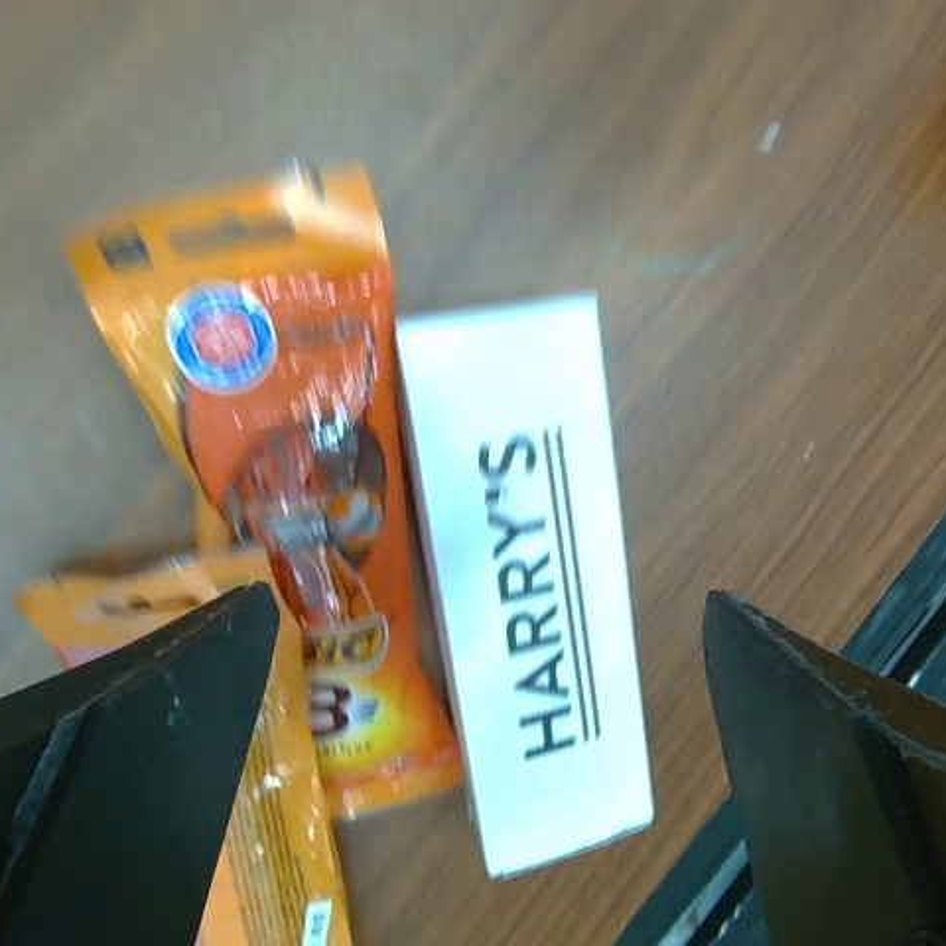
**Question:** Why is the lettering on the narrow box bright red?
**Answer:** It isn't red; it's dark.

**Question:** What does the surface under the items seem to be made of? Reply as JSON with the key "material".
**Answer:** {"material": "wood or a wood-look finish"}

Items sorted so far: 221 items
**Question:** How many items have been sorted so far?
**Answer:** So far, 221 items have been sorted.

**Question:** The orange snack packet at (290, 454) sits on which side of the fingers, left or right?
**Answer:** left

**Question:** By how much should the gripper move forward to bring its tips level with the orange snack packet at (290, 454)?
**Answer:** approx. 5.6 centimetres

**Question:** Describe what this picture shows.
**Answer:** Two shiny orange packets and a white box lie on a brown wood-grain surface, with dark gripper fingers at the lower edges of the view.

